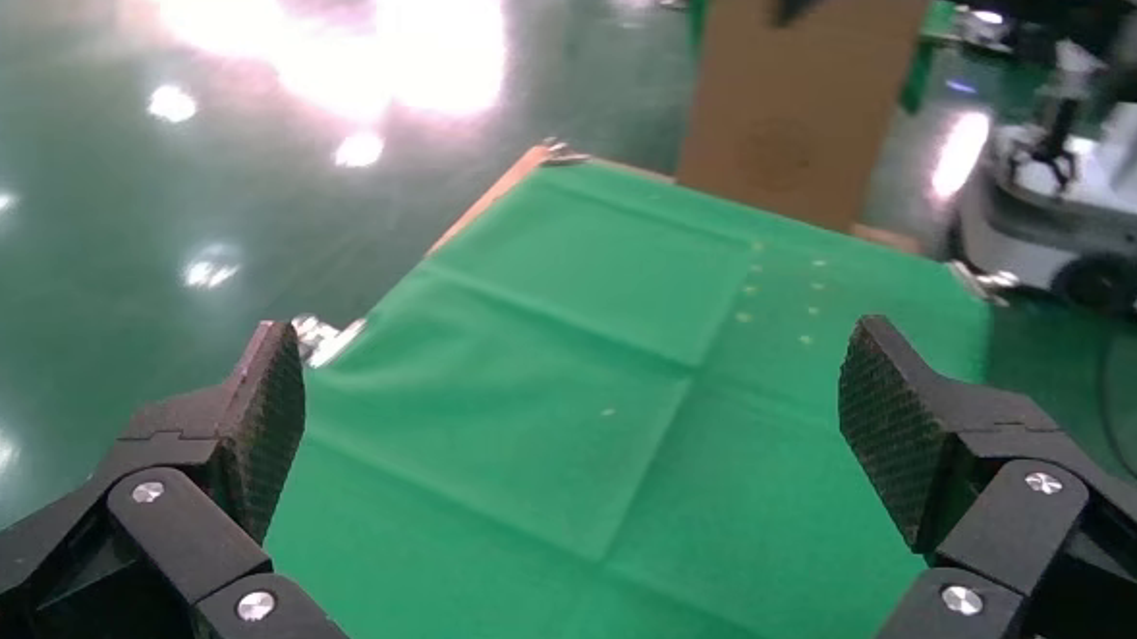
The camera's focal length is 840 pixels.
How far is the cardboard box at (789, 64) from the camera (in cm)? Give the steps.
True size ~ 39.2 cm
Edge pixels: (706, 39), (896, 97)
Size in the image = sqrt((896 - 706)**2 + (97 - 39)**2) = 199 px
Distance from the camera = focal length * true size / size in the image = 840 * 39.2 / 199 = 165.5 cm
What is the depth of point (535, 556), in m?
0.660
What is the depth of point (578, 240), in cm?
102.3
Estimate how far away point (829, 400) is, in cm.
85.0
